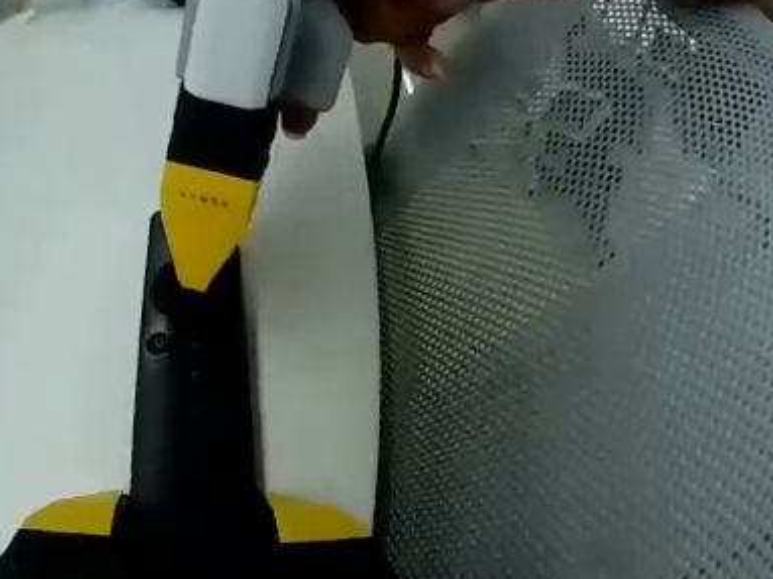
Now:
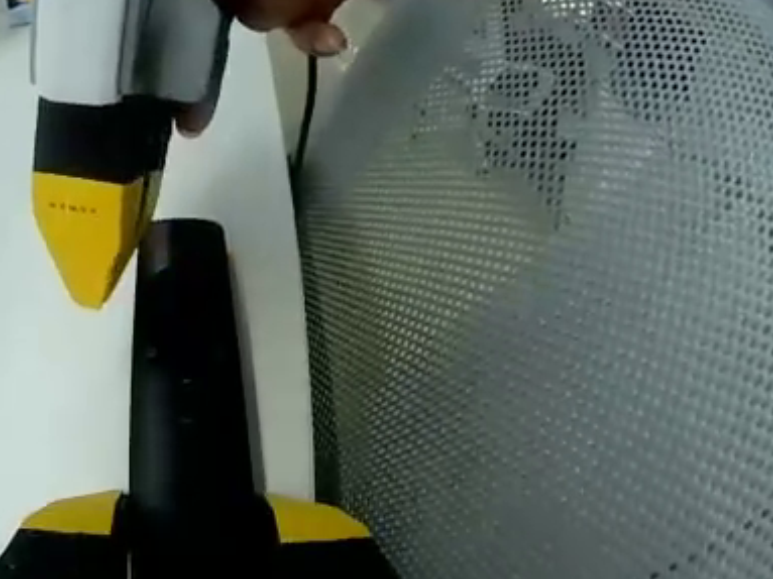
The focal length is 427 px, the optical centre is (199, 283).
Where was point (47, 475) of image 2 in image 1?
[116, 449]
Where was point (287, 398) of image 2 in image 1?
[356, 396]
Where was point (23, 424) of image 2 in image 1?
[94, 396]
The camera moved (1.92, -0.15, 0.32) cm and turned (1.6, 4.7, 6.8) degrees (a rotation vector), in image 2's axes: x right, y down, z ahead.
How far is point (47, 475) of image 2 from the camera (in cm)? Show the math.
Same point in image 1: (116, 449)
Lens distortion: too large to triangulate
Depth ≈ 12.5 cm
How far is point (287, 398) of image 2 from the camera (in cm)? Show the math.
Same point in image 1: (356, 396)
Lens distortion: too large to triangulate
Depth ≈ 14.5 cm
